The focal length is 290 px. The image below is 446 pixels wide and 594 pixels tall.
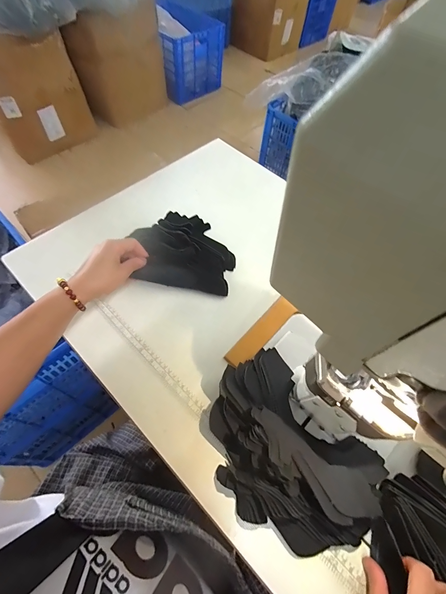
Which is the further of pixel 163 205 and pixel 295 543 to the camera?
pixel 163 205

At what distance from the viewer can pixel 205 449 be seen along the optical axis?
39.0cm

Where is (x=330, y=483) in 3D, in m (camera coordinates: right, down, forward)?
(0.119, 0.206, 0.324)

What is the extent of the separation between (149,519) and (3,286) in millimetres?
863

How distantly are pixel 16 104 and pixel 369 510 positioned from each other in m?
2.249

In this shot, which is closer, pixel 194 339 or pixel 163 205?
pixel 194 339

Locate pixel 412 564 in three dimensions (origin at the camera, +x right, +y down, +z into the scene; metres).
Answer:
(0.195, 0.277, 0.303)

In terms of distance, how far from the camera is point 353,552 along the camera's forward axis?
34.3cm

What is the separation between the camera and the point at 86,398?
0.857m

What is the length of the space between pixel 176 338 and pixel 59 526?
0.274 m

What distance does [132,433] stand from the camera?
0.565 meters

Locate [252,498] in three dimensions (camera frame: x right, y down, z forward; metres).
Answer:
(0.035, 0.238, 0.347)

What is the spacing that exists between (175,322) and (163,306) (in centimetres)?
3.6

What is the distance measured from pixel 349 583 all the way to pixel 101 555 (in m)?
0.285

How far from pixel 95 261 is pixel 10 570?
0.331m

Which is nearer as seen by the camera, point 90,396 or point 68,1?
point 90,396

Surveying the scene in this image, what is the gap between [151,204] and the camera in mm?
694

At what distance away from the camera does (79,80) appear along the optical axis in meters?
1.801

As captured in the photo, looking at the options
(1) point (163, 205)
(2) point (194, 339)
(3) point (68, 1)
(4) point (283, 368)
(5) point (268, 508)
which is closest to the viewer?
(5) point (268, 508)

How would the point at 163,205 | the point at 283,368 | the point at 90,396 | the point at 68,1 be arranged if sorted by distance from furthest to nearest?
1. the point at 68,1
2. the point at 90,396
3. the point at 163,205
4. the point at 283,368

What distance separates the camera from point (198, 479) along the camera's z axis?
14.64 inches

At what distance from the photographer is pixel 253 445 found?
1.143ft

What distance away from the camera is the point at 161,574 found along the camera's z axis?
0.236 m
